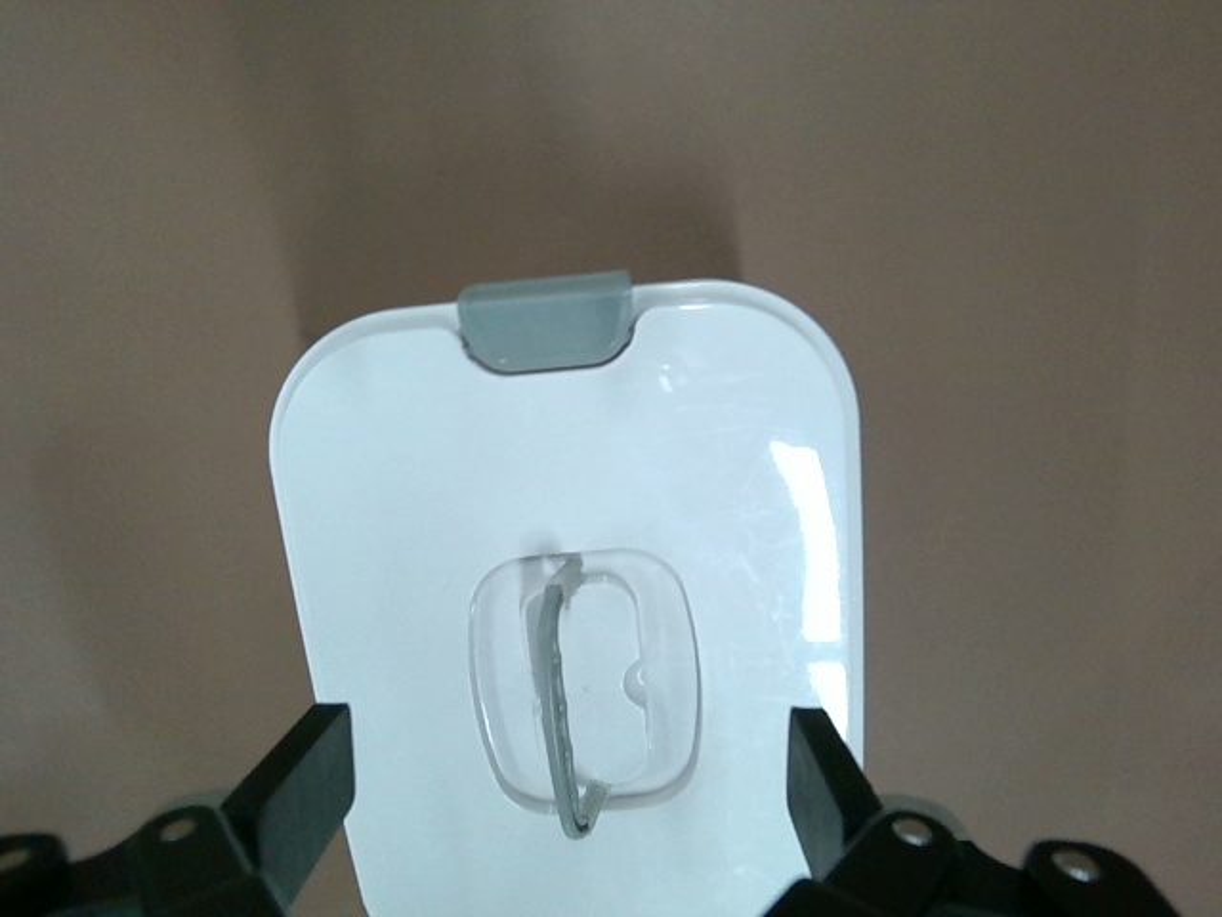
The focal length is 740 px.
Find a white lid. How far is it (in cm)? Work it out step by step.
Position in the image: (694, 457)
Edges: (298, 602), (859, 596)
Size in pixels = √((859 − 298)² + (602 − 596)²) = 561 px
Real size ≈ 23.6 cm
Depth = focal length × real size / size in pixels = 740 × 23.6 / 561 = 31.1 cm
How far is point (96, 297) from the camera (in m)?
0.423
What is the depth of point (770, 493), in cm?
29.6
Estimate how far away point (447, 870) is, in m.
0.345
